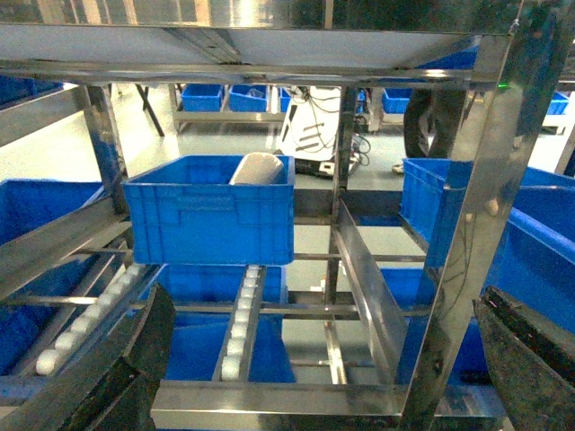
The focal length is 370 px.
the steel shelf rail located at (212,40) less than 400 mm from the end effector fingertips
Yes or no?
yes
